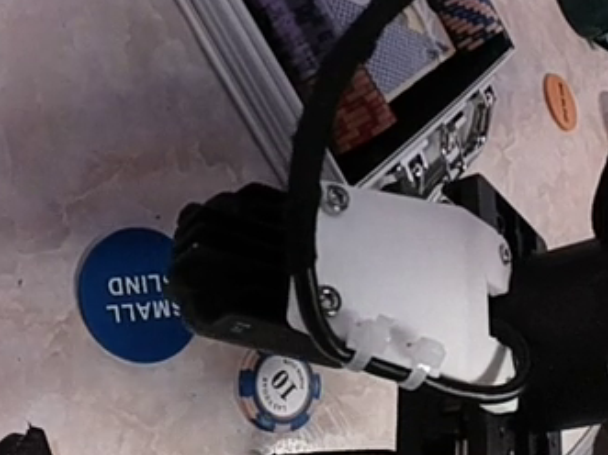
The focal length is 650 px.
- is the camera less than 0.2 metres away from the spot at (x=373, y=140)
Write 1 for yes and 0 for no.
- 0
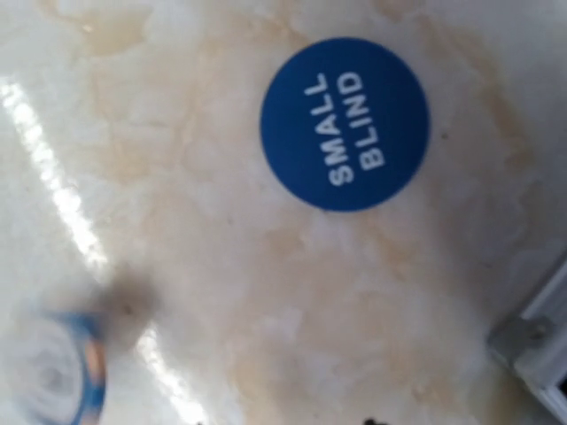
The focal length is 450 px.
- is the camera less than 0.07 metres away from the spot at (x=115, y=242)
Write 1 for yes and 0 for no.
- 0
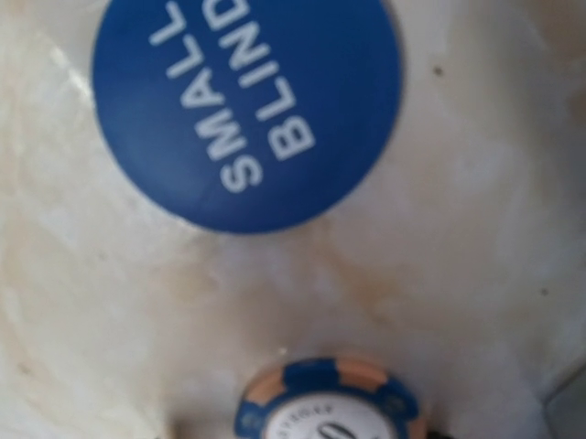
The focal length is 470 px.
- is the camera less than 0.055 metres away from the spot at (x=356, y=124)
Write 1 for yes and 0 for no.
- 0
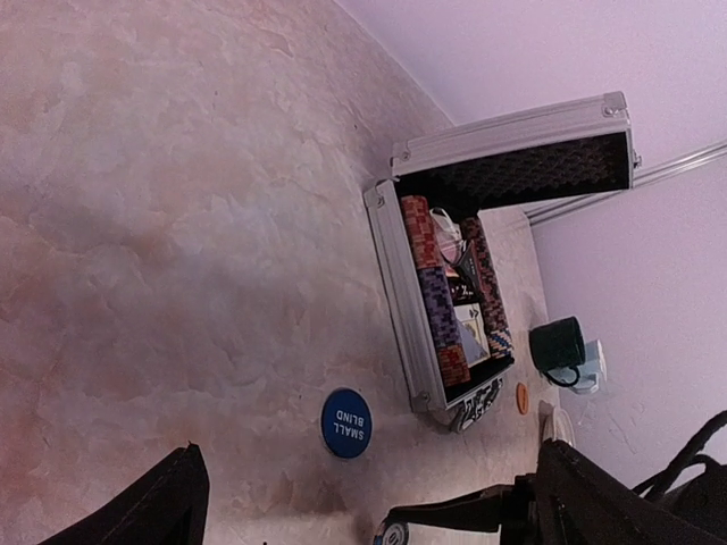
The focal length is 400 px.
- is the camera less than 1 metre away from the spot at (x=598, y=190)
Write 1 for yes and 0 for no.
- 1
